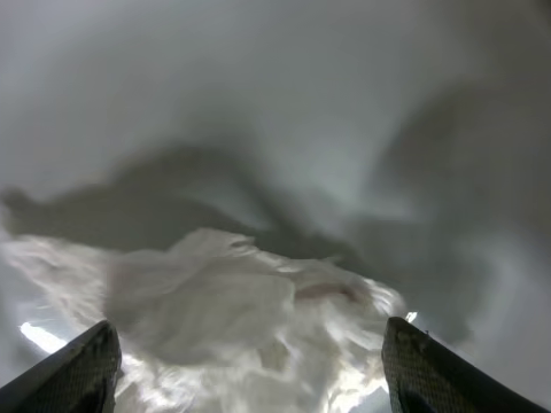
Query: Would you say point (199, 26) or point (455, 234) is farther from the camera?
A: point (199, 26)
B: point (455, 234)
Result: B
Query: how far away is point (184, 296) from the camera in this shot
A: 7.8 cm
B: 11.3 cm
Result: B
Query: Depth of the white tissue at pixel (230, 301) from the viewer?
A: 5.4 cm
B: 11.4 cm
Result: B
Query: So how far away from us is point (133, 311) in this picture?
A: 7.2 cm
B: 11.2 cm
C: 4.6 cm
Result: B
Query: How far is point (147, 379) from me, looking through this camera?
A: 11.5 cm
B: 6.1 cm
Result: A
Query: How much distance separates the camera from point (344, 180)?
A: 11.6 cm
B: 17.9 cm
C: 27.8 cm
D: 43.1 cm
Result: A
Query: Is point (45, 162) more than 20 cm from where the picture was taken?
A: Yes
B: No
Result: B
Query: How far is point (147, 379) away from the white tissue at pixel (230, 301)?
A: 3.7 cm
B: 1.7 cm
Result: A
